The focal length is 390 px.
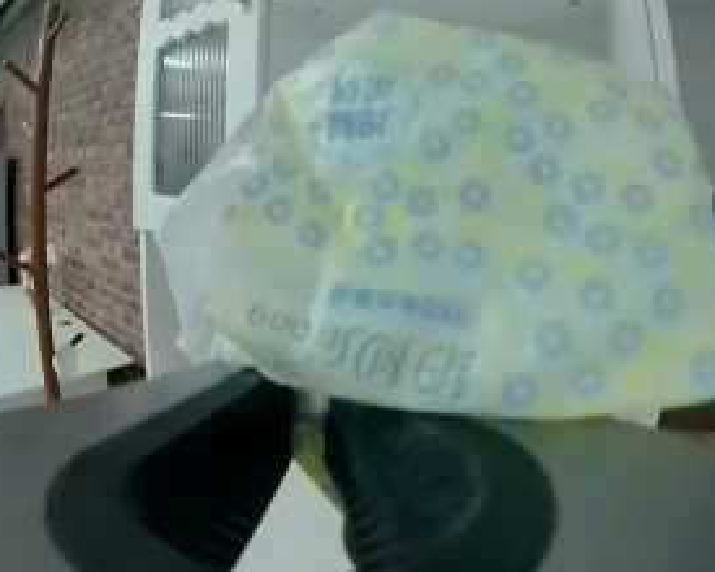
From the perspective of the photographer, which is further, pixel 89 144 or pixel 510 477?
pixel 89 144

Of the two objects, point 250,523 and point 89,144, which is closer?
point 250,523

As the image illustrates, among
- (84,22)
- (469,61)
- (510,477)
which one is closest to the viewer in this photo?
(510,477)

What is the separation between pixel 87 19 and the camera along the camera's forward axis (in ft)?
3.83

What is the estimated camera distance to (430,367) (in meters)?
0.08

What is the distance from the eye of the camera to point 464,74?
0.266ft

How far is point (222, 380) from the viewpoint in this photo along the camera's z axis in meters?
0.10

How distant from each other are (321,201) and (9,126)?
115.23 inches

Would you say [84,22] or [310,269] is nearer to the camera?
[310,269]

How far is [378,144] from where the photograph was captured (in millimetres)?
84

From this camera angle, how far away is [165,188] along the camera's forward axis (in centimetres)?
54.2

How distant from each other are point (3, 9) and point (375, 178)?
3.62m

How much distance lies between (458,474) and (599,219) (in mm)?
51

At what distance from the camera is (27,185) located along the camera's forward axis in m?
1.70

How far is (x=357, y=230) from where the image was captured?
83 mm

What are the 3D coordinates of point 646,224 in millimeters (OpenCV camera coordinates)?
(56, -8, 69)

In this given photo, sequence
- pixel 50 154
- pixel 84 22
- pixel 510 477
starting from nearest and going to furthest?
pixel 510 477 < pixel 84 22 < pixel 50 154

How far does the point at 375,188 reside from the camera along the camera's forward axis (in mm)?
84

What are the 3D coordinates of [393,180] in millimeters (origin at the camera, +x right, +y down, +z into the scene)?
(8, -22, 82)

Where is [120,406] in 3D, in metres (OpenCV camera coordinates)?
(-0.047, 0.027, 0.075)

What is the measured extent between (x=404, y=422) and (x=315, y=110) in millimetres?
71

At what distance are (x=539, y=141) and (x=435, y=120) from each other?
0.02m

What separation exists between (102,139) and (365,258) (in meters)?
1.55
